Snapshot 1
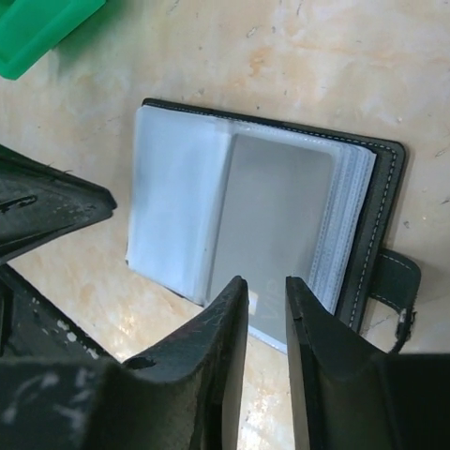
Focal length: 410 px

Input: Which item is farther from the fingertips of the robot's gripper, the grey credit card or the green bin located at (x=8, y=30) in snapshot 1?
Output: the green bin
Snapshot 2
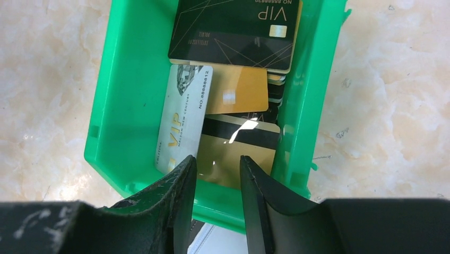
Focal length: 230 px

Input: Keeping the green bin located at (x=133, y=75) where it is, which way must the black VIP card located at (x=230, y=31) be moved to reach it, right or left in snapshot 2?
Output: left
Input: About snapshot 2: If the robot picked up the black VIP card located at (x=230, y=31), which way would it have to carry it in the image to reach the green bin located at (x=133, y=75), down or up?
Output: down
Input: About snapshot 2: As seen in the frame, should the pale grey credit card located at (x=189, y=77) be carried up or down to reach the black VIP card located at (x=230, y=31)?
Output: up
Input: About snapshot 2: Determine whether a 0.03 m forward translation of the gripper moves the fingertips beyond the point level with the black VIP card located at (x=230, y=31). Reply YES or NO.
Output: NO
